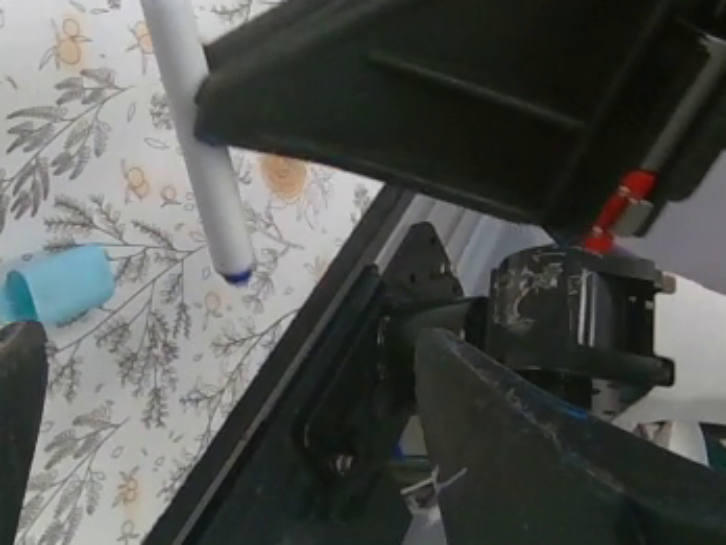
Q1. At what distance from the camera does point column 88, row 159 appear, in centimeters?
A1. 33

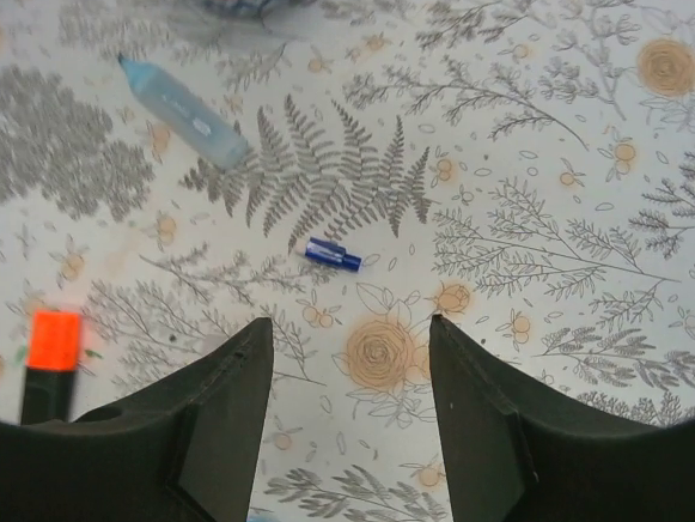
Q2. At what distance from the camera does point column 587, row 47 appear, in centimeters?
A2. 30

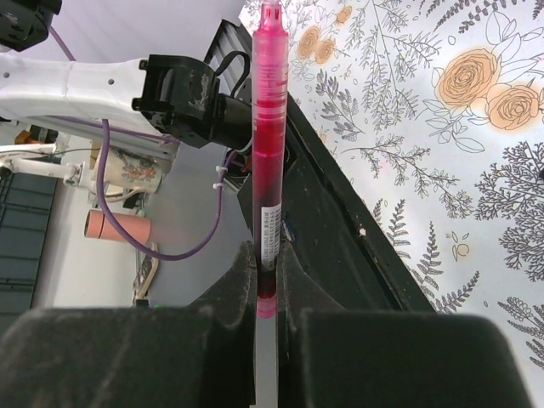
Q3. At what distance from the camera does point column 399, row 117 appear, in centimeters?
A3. 26

